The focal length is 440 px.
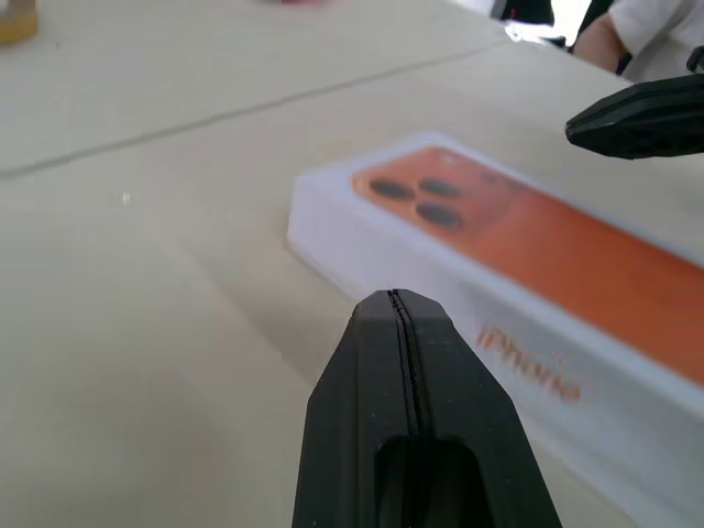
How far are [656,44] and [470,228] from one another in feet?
2.880

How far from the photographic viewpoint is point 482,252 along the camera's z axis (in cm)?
13.4

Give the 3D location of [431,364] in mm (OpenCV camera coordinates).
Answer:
(12, 15, 67)

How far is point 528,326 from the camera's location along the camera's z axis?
0.117 metres

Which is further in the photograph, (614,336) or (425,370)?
(614,336)

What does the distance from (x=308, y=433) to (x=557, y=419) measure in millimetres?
93

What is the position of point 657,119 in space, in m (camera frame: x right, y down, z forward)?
(0.121, -0.059, 0.171)

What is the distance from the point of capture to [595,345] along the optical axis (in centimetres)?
11.0

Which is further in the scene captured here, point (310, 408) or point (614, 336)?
point (614, 336)

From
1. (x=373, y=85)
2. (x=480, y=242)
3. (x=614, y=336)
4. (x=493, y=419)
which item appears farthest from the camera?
(x=373, y=85)

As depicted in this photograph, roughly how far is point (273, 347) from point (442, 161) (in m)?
0.103

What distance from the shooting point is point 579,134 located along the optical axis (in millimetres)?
186

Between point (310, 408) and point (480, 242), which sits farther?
point (480, 242)

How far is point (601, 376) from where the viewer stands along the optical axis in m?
0.112

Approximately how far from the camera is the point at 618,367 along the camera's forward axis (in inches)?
4.27

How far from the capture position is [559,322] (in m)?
0.114

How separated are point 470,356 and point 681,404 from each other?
71mm

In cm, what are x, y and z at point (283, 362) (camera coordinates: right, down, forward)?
(-2.1, 2.9, 13.2)

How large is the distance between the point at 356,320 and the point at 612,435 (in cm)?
8.7

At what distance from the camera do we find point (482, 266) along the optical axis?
5.04 inches

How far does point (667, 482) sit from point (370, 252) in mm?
103

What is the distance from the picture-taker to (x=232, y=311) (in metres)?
0.141

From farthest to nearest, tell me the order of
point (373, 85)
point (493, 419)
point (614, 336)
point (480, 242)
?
1. point (373, 85)
2. point (480, 242)
3. point (614, 336)
4. point (493, 419)
